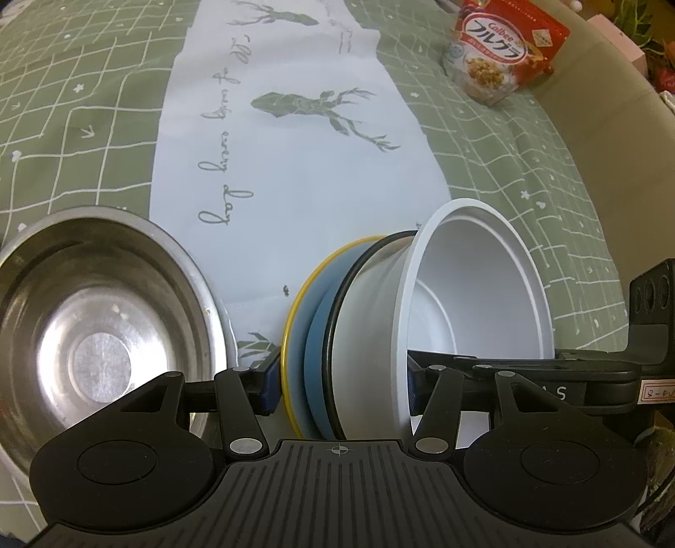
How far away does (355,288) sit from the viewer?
0.461 ft

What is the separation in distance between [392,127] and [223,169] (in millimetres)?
207

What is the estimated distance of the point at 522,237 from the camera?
1.079 feet

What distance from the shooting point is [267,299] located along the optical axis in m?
0.218

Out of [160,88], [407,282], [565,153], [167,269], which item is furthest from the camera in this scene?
[565,153]

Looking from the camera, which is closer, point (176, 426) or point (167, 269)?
point (176, 426)

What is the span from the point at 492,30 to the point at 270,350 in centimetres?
65.2

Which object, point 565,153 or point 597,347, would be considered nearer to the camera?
point 597,347

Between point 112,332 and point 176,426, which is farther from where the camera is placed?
point 112,332

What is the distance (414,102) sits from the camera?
38.4 centimetres

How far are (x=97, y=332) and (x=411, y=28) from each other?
2.572 ft

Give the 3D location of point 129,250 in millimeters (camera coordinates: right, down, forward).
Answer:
(-126, -16, 161)

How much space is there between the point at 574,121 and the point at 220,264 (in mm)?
843

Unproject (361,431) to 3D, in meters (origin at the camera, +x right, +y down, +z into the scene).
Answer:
(0.009, 0.060, 0.111)

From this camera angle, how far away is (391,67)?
1.355 ft

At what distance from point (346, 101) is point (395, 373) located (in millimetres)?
336

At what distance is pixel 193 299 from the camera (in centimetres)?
15.5

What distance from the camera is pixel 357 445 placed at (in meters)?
0.061

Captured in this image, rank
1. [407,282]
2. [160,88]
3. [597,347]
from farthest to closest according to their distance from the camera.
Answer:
[597,347]
[160,88]
[407,282]

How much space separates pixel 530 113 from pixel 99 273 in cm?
84.1

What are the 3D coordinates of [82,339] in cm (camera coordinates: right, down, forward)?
(-17.3, 4.3, 15.8)

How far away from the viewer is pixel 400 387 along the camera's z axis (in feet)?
0.312

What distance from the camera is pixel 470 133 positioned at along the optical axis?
1.337 feet
